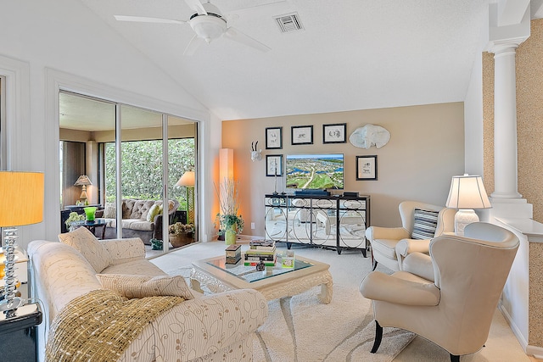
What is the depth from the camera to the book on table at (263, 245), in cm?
307.8
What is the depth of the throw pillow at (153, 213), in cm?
481.6
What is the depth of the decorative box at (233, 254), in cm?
301.6
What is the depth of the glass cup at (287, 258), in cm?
290.6
